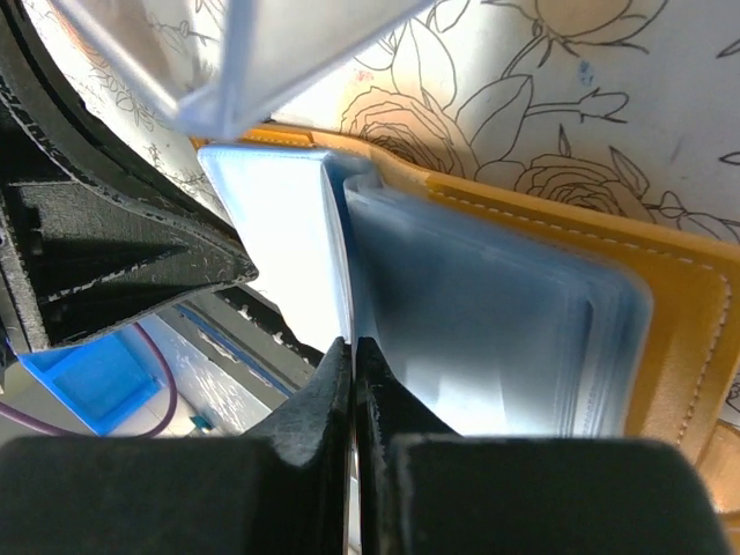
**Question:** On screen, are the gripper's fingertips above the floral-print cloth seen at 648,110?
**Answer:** No.

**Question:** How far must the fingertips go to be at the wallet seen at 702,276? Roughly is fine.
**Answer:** 9cm.

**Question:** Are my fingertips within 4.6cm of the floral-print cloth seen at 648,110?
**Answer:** No.

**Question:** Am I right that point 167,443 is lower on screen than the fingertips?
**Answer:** Yes.

